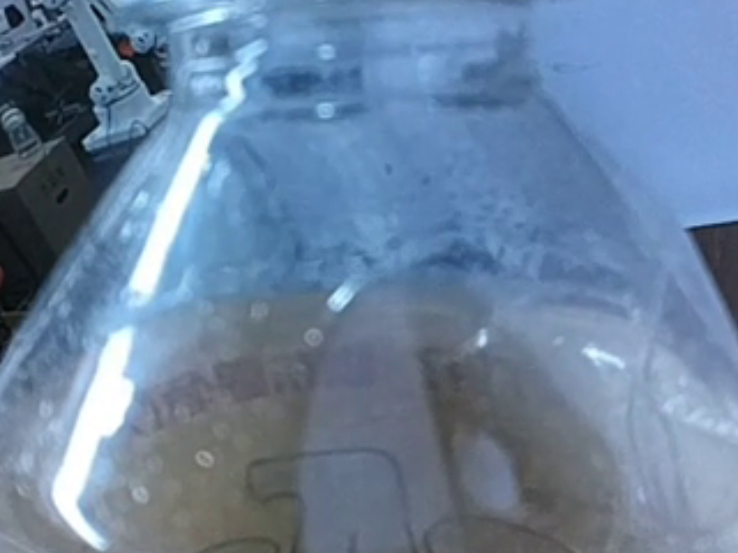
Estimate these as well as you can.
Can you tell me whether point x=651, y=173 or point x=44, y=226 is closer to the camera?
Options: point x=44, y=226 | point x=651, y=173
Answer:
point x=651, y=173
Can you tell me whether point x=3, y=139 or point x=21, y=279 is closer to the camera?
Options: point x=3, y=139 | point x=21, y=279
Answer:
point x=21, y=279
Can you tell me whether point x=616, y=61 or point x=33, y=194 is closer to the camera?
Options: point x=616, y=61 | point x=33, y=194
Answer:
point x=616, y=61
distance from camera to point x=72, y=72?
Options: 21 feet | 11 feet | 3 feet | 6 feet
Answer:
11 feet
